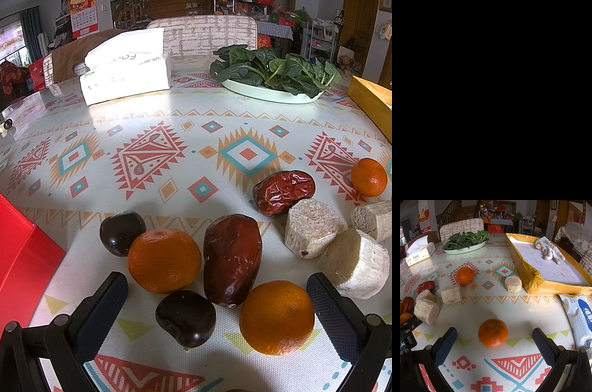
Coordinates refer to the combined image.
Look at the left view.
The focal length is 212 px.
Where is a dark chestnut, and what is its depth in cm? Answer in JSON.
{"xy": [185, 318], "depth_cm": 8.1}
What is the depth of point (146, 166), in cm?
17.1
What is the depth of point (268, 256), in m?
0.124
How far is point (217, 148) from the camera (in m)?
0.185
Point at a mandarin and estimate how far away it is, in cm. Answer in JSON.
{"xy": [276, 317], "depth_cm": 7.6}
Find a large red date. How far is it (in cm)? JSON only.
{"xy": [231, 258], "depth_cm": 9.5}
